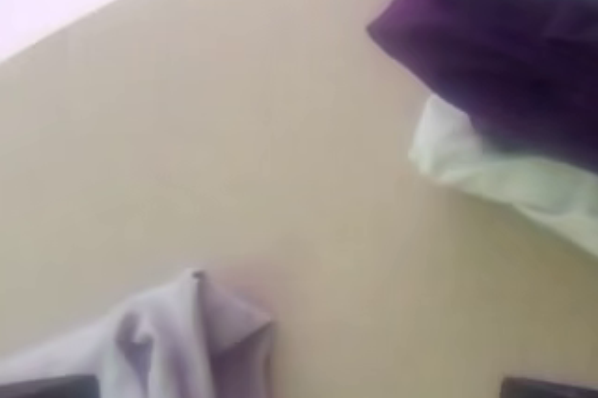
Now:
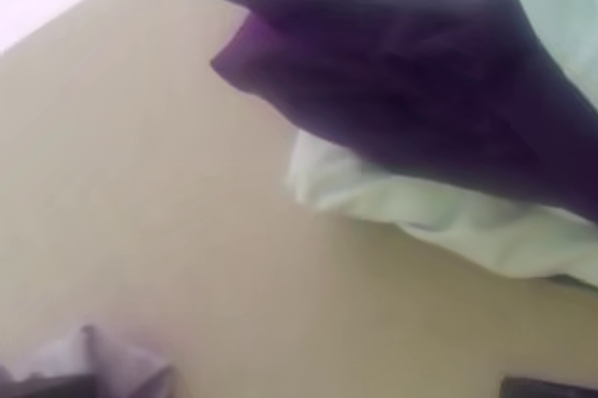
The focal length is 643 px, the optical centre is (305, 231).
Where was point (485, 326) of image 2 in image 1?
[583, 309]
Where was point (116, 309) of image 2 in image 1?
[221, 262]
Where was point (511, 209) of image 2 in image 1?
out of view
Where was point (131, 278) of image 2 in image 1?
[235, 234]
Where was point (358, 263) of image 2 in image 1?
[467, 239]
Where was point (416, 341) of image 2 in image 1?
[518, 318]
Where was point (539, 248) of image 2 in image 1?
out of view
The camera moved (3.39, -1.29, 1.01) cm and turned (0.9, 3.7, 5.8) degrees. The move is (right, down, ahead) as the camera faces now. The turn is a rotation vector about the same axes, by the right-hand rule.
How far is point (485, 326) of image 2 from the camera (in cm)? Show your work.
Same point in image 1: (583, 309)
Lens distortion: too large to triangulate
Depth ≈ 26.3 cm
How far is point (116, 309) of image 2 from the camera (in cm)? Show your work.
Same point in image 1: (221, 262)
Lens distortion: too large to triangulate
Depth ≈ 33.1 cm
